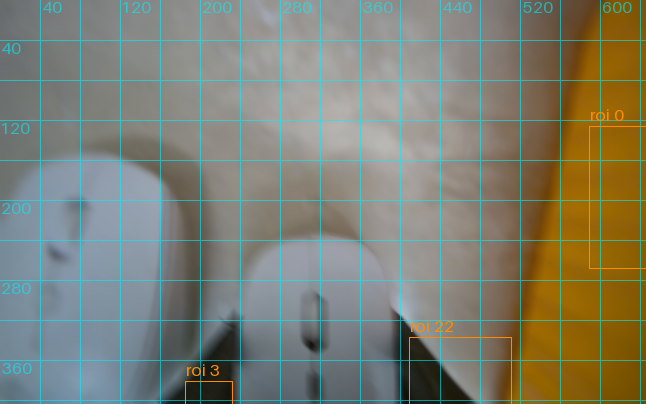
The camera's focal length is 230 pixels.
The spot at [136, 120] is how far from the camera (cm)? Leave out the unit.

9.2

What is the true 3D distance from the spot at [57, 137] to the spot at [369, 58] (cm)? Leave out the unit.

13.0

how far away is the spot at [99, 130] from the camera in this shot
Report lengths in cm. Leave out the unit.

9.1

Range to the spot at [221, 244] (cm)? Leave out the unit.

9.6

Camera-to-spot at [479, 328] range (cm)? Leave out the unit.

10.3

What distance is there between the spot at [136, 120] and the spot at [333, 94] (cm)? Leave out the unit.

8.1

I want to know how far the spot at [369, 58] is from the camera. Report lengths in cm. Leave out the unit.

9.4

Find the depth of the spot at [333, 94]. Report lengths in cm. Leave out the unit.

9.4

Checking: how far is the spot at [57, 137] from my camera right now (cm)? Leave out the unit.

9.1

